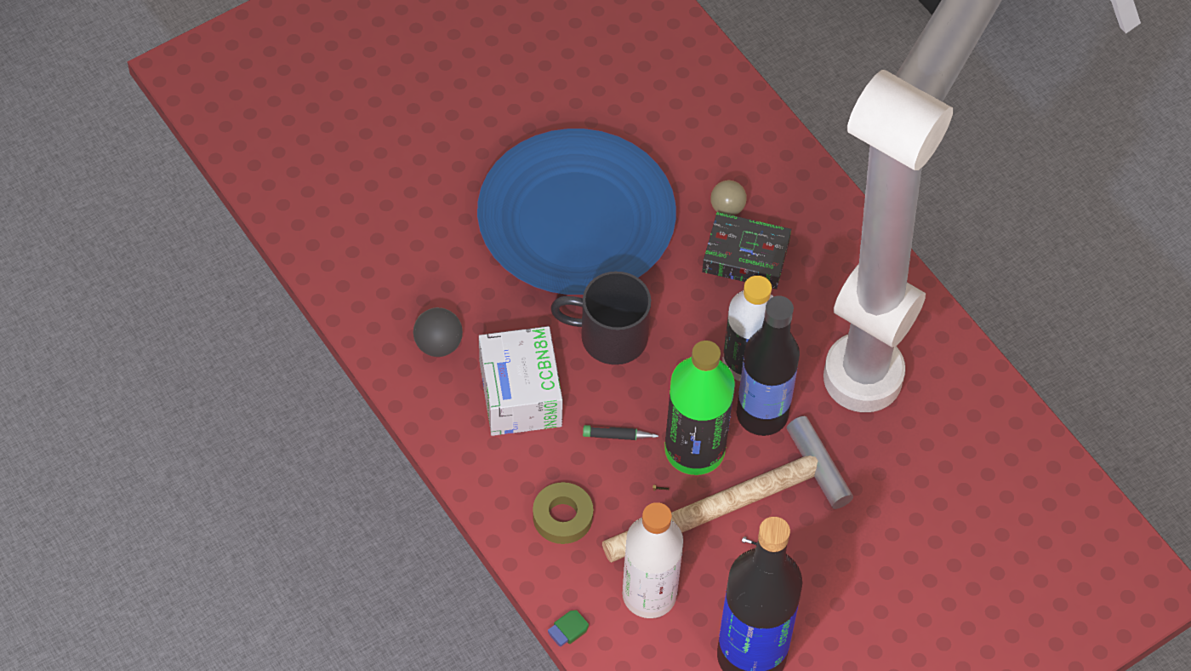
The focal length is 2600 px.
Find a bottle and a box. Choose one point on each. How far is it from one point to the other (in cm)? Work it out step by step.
Bottle: pixel (769, 371), depth ≈ 283.3 cm
Box: pixel (746, 249), depth ≈ 304.9 cm
Difference across the image ≈ 14.1 cm
Depth difference = 304.9 - 283.3 = 21.6 cm
Distance = sqrt(difference across the image^2 + depth difference^2) = sqrt(14.1^2 + 21.6^2) = 25.8 cm
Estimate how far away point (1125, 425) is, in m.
3.720
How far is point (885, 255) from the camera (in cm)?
268.3
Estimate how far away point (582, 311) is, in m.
2.967
